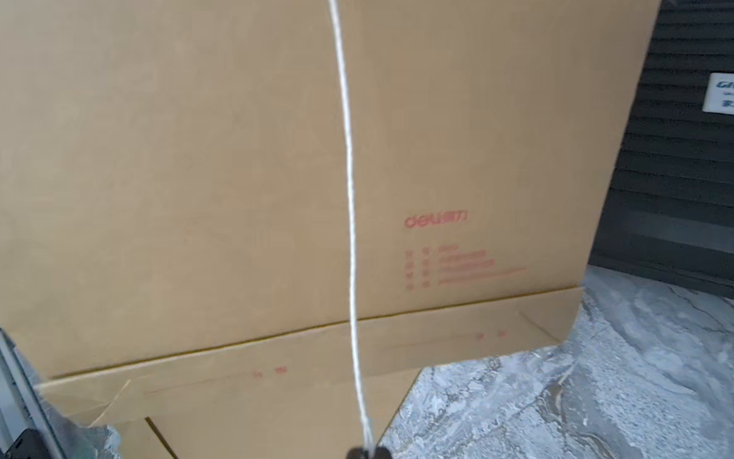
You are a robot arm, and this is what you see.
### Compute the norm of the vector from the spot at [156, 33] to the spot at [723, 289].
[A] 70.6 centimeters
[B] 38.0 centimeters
[B]

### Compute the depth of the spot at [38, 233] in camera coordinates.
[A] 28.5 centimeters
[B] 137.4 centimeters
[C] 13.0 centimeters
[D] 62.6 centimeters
[C]

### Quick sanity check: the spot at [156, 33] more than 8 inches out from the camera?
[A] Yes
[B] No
[B]

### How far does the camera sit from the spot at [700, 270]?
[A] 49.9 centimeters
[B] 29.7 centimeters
[B]

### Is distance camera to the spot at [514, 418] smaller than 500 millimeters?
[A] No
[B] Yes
[B]

